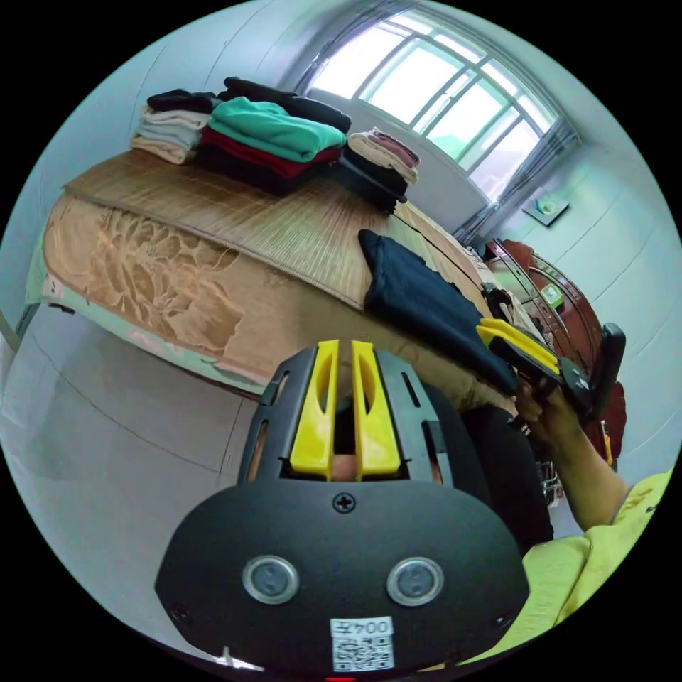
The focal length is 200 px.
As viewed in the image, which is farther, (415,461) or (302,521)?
(415,461)

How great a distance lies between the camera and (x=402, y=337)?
361mm

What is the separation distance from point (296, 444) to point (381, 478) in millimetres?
33

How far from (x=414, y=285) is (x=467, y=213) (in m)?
3.169

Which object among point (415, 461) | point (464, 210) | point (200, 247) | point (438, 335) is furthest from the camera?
point (464, 210)

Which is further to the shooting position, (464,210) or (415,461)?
(464,210)

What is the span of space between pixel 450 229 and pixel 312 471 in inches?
140.25

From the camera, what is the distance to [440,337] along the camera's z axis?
15.02 inches

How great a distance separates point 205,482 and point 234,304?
0.658 meters

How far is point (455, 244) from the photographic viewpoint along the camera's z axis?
174.9 cm

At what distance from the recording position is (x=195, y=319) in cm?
28.3

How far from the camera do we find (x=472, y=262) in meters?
1.722

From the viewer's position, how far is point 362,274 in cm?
40.4

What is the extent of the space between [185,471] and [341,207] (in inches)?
41.83

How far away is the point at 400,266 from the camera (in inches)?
17.72

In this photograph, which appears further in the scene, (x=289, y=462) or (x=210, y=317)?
(x=210, y=317)

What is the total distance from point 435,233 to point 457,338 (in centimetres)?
134.6

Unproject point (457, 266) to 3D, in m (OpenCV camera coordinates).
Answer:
(0.713, -0.522, 1.082)

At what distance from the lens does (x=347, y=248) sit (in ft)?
1.432

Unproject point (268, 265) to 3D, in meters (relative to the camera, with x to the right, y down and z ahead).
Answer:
(-0.118, -0.129, 0.281)

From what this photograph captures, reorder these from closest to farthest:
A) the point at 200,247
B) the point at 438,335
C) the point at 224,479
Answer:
the point at 200,247
the point at 438,335
the point at 224,479

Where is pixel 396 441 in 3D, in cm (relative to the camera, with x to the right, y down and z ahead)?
(1.9, 3.5, 7.0)

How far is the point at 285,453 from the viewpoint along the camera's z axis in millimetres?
63
